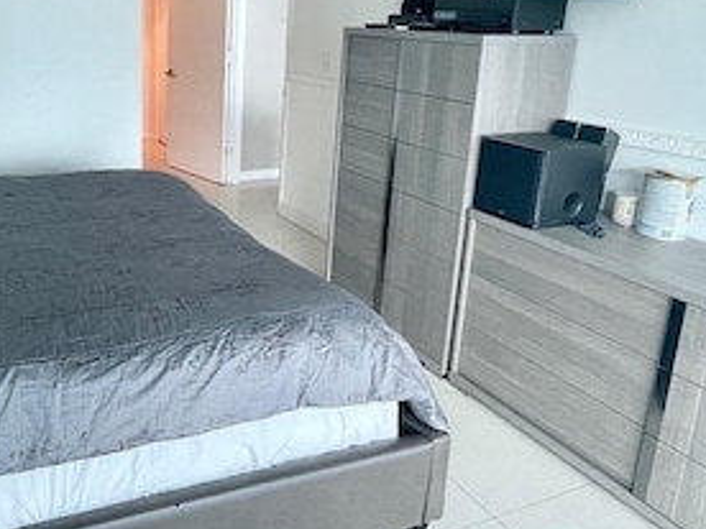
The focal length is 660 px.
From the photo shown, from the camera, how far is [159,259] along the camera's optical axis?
77.4 inches

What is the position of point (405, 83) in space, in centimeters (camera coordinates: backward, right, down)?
(-284, 20, -78)

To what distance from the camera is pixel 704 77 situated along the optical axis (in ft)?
8.15

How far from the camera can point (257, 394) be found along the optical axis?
159 cm

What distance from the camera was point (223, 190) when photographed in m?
5.24

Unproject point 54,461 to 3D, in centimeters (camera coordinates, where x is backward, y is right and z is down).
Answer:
(-136, -64, 42)

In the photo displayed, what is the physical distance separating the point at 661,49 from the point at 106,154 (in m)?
2.80

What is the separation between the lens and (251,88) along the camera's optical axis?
5180 millimetres

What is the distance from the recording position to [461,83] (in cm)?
261

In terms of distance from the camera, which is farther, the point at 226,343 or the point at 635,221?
the point at 635,221

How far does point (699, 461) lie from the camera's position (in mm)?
2233

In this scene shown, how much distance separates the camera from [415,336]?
10.0ft

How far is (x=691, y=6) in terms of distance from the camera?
2.45 metres

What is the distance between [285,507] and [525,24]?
197 centimetres

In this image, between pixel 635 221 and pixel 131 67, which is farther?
pixel 131 67

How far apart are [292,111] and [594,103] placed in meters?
2.13

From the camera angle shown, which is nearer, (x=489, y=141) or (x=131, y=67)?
(x=489, y=141)

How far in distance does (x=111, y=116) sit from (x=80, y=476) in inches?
109

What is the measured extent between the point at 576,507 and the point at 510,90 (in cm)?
142

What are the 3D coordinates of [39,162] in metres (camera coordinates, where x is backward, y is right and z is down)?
(-3.52, -1.84, -0.59)

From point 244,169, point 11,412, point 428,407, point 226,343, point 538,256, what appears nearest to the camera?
point 11,412

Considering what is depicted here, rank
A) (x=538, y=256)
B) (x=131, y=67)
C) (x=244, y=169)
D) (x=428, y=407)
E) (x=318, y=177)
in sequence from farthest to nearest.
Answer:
1. (x=244, y=169)
2. (x=318, y=177)
3. (x=131, y=67)
4. (x=538, y=256)
5. (x=428, y=407)

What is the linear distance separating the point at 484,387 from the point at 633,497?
593mm
